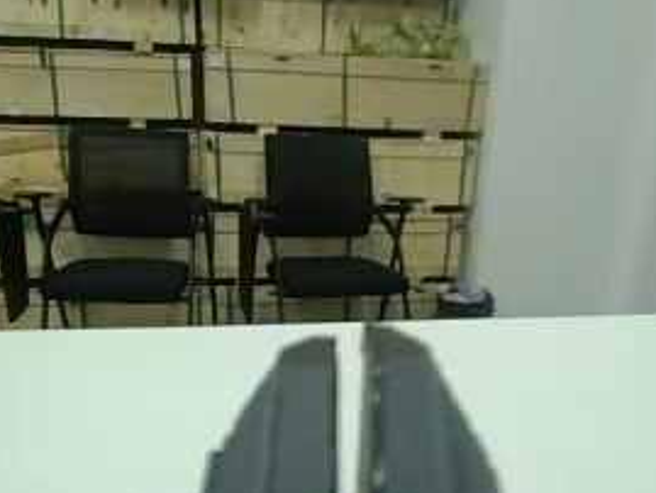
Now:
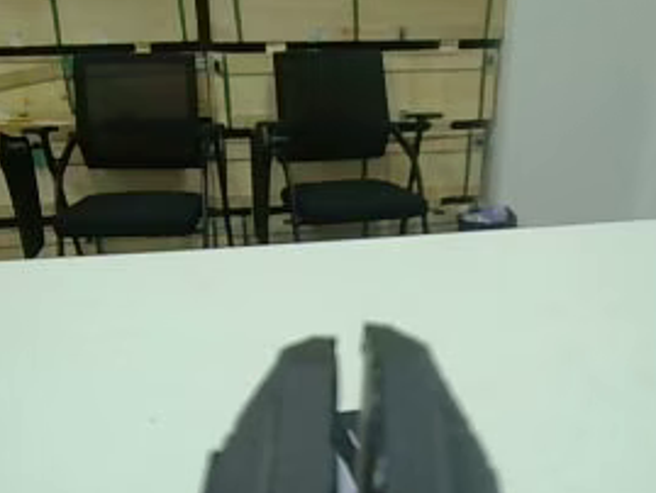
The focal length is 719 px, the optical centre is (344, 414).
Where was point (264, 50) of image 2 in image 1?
[256, 131]
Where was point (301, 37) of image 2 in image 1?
[291, 121]
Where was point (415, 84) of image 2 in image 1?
[399, 169]
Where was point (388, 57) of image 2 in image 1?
[374, 144]
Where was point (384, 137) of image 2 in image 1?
[368, 218]
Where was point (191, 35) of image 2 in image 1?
[186, 113]
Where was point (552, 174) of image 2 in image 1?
[528, 259]
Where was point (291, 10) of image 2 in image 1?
[283, 96]
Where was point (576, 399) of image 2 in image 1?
[562, 492]
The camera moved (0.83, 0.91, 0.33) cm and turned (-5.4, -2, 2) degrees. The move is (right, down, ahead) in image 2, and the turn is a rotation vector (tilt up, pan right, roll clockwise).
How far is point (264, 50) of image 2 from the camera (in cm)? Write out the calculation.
In image 1: (256, 131)
Lens distortion: small
With the camera's turn undone = (256, 131) rotated by (5.4, 2, -2) degrees = (267, 54)
Disparity in y = 54 − 50 = 4 px, too small to triangulate
Estimated depth ≈ 259.3 cm
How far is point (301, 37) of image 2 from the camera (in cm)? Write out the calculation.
In image 1: (291, 121)
Lens distortion: small
With the camera's turn undone = (291, 121) rotated by (5.4, 2, -2) degrees = (303, 41)
Disparity in y = 41 − 37 = 4 px, too small to triangulate
Estimated depth ≈ 257.2 cm
